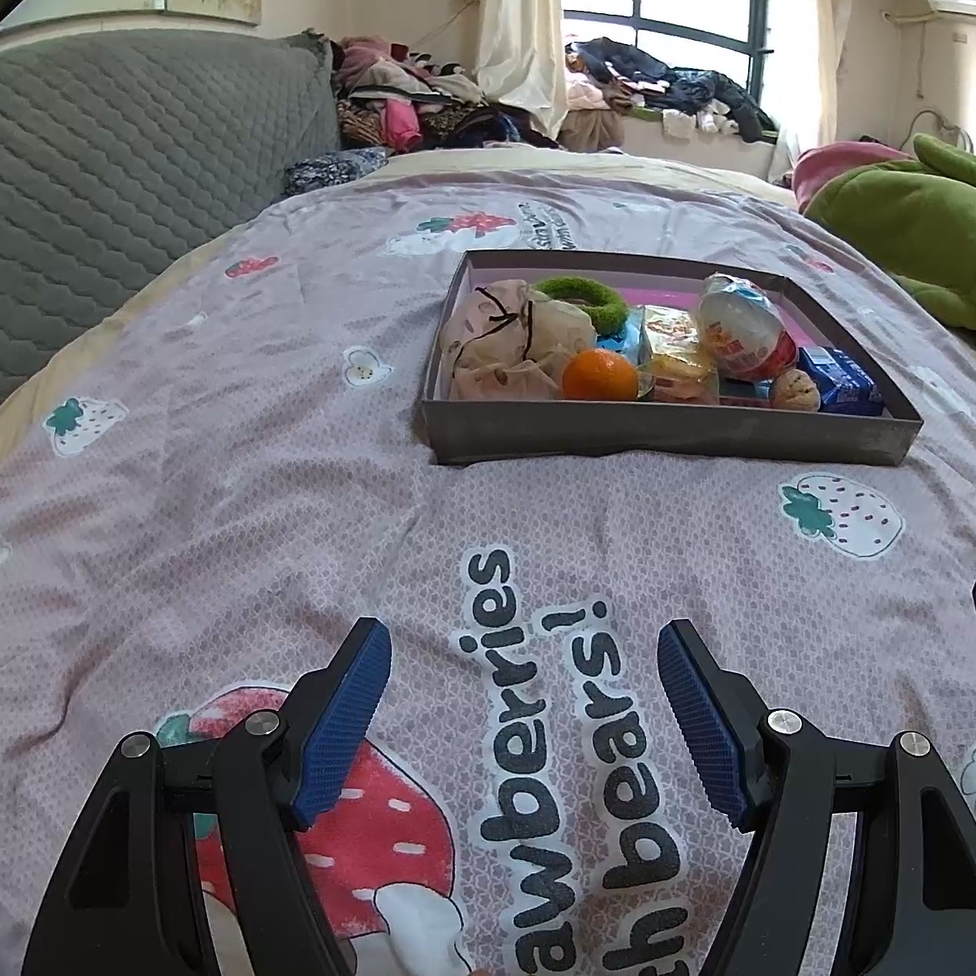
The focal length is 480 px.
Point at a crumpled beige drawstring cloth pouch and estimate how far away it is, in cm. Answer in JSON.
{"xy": [506, 339], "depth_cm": 24.0}
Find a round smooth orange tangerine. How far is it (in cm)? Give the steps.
Position in the image: (600, 375)
Edge pixels: (562, 374), (638, 374)
Span in pixels = 638 - 562 = 76 px
True span ≈ 3.8 cm
Distance = focal length · true span / span in pixels = 480 · 3.8 / 76 = 24.0 cm
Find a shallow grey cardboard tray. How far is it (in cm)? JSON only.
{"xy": [668, 436], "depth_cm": 22.6}
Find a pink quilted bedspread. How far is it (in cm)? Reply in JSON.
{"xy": [228, 513], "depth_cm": 19.1}
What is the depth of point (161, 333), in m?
0.33
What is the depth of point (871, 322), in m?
0.39
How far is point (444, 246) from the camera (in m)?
0.44
